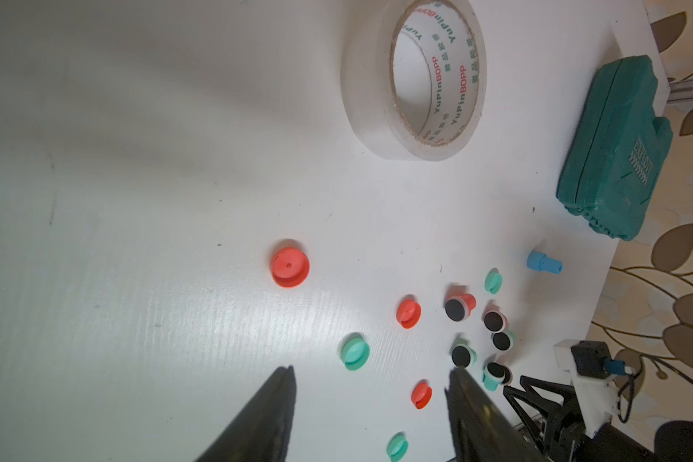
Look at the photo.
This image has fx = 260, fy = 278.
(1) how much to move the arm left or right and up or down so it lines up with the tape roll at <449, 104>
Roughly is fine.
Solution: right by 62 mm / up by 80 mm
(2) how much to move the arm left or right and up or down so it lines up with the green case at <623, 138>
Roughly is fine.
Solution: right by 329 mm / up by 38 mm
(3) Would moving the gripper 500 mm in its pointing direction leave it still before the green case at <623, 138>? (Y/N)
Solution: N
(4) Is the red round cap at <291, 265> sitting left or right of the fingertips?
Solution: left
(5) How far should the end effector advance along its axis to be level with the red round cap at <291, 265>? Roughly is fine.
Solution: 94 mm
